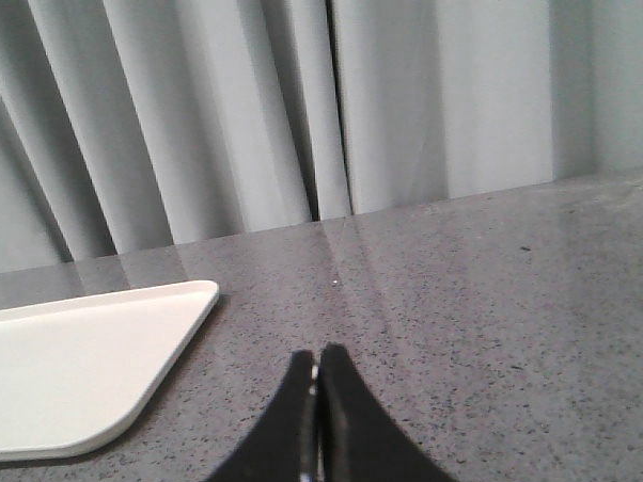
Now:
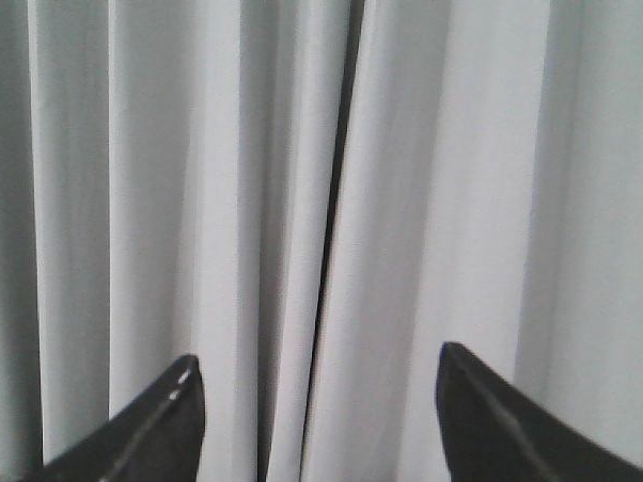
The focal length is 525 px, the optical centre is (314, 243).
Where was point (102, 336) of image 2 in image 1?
[129, 111]
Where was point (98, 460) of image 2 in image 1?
on the gripper
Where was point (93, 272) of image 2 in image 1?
[101, 44]
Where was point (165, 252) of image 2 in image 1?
[161, 0]
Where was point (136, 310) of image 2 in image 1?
[150, 66]
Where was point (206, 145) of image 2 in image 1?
out of view
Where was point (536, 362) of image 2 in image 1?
[578, 17]
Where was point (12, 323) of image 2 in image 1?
[43, 115]
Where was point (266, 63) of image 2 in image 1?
out of view
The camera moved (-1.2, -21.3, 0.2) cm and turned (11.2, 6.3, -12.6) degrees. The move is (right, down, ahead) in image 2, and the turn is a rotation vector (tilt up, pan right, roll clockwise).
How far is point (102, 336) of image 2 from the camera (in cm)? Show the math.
Same point in image 1: (129, 111)
Lens distortion: small
Corrected for the turn = (129, 111) rotated by (-11.2, -6.3, 12.6) degrees = (93, 169)
Shift in y = 169 - 336 = -167 px
Pixels from centre = 169 - 243 = -74 px
Depth = (focal length * move down - pixels from centre * move ahead) / shift = (525 * (-21.3) - (-74) * 0.2) / (-167) = (-11182.5 - (-14.8)) / (-167) = -11167.7 / (-167) = 66.9 cm
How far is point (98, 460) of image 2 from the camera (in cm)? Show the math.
Same point in image 1: it moves with the camera, so can't triangulate
Estimated depth ≈ 7.3 cm
